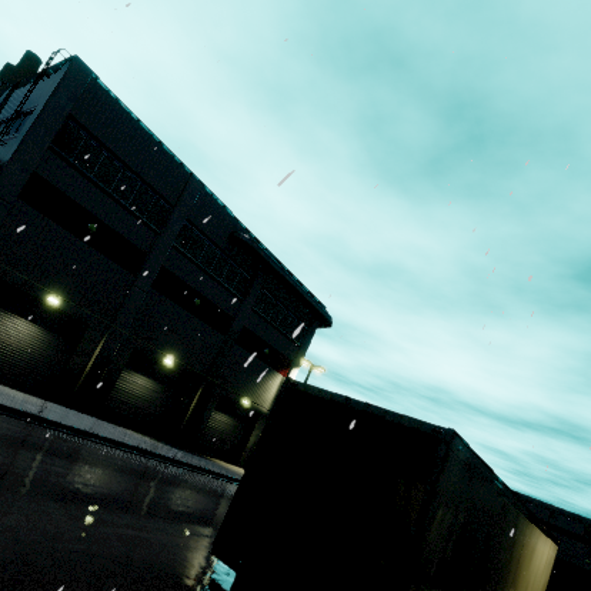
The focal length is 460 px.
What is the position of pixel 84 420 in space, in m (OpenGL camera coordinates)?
(-10.34, -6.18, -21.24)

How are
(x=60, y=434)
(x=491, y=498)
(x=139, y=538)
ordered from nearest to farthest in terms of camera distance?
(x=491, y=498)
(x=139, y=538)
(x=60, y=434)

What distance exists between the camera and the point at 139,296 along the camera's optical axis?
83.3 ft

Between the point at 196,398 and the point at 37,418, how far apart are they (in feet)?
44.3

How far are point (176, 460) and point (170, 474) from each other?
11.2 ft

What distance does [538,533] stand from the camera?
12219 mm

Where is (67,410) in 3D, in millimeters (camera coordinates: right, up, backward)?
(-11585, -5896, -22016)

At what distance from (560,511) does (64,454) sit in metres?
70.7

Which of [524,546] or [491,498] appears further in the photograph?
[524,546]

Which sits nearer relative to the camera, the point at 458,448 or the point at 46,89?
the point at 458,448

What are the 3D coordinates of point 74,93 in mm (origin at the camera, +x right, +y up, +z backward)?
(-10356, 9230, -21805)

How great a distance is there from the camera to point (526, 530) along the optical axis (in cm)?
1062

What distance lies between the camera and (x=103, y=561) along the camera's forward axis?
287 inches

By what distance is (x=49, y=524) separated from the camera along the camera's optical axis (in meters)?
7.79

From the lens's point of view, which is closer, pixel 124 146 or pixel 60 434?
pixel 60 434

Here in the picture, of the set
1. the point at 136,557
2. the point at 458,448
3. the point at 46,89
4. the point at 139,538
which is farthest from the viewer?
the point at 46,89

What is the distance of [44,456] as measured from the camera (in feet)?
40.7

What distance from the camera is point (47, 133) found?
2102 centimetres

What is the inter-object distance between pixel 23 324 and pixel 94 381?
4.69 metres

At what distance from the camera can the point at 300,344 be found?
123 feet

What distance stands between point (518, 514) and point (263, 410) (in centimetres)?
2691

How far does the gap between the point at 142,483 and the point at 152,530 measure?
488cm

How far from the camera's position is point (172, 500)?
14111mm
